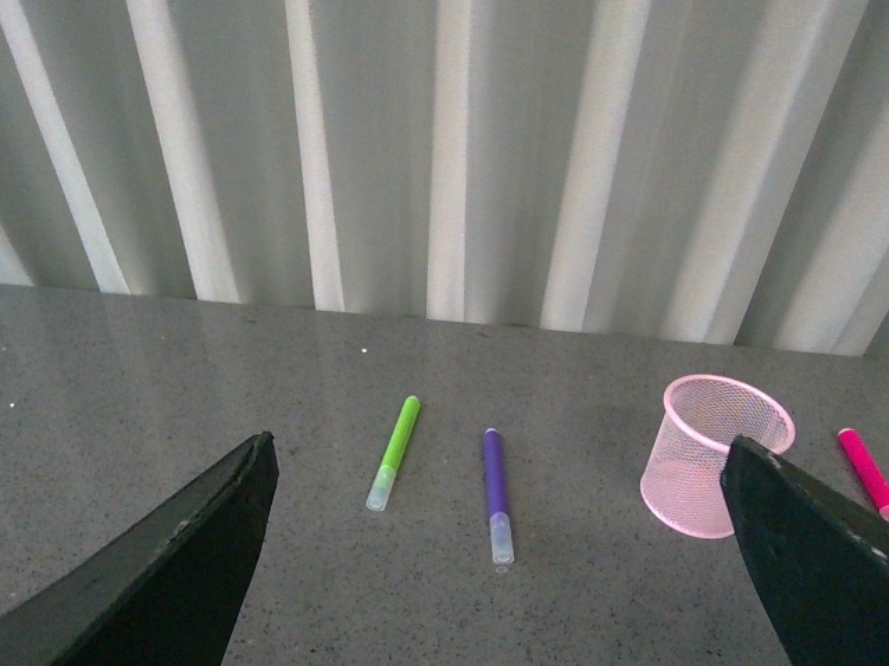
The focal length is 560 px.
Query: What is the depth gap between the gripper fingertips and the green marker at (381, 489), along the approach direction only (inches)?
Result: 9.6 inches
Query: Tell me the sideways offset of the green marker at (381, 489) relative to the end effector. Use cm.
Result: 5.8 centimetres to the left
